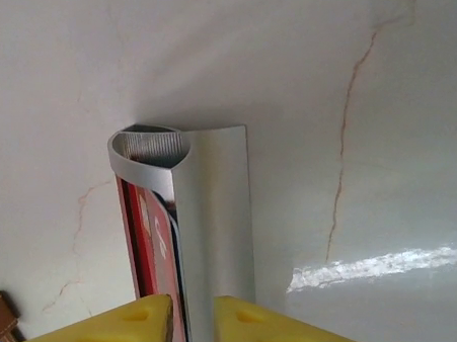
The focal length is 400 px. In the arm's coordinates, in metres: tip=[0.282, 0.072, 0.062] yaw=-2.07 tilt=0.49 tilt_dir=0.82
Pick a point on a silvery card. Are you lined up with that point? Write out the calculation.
Silvery card: pixel (220, 212)
Spot straight below the gripper: (260, 224)
Gap right in the picture ≈ -0.010 m
Gap up in the picture ≈ 0.008 m
Picture right, in the arm's axes = (cos(yaw), sin(yaw)) = (cos(-2.07), sin(-2.07)) = (-0.479, -0.878)
Picture up, in the arm's axes = (-sin(yaw), cos(yaw)) = (0.878, -0.479)
Move = gap right * picture right + gap up * picture up = -0.010 * (-0.479, -0.878) + 0.008 * (0.878, -0.479) = (0.012, 0.005) m
Goal = tip + move = (0.282, 0.072) + (0.012, 0.005) = (0.294, 0.077) m
Distance to move = sqrt(0.012^2 + 0.005^2) = 0.013 m
Lined up (within 0.02 m)? 0.013 < 0.02, so yes
